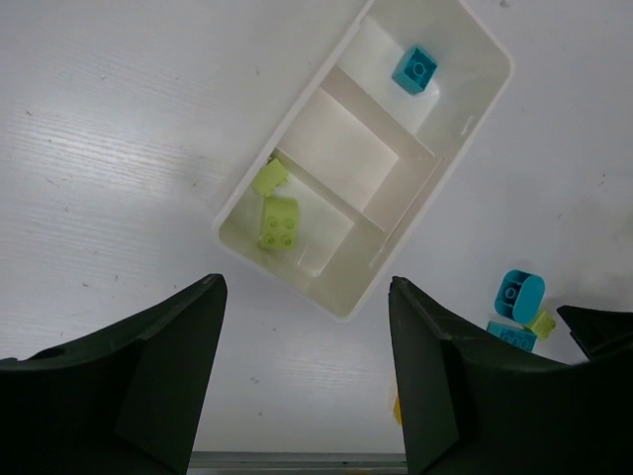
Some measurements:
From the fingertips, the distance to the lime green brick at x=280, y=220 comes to 8.7 in.
